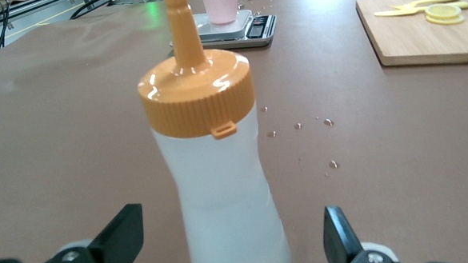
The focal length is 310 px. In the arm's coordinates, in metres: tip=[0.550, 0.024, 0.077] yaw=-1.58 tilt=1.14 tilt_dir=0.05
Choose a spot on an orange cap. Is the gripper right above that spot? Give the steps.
Orange cap: pixel (198, 92)
Going straight down, the gripper lands at: (236, 212)
Gap right in the image: about -0.002 m
Gap up in the image: about -0.001 m
Image right, in the arm's axes = (cos(yaw), sin(yaw)) = (cos(-1.58), sin(-1.58)) = (-0.009, -1.000)
Image up, in the arm's axes = (-sin(yaw), cos(yaw)) = (1.000, -0.009)
Move = gap right * image right + gap up * image up = -0.002 * (-0.009, -1.000) + (-0.001) * (1.000, -0.009) = (-0.001, 0.002) m
New position = tip + move = (0.550, 0.024) + (-0.001, 0.002) = (0.549, 0.026) m
Distance to move = sqrt((-0.001)^2 + 0.002^2) = 0.002 m
Lined up (within 0.02 m)? 0.002 < 0.02, so yes
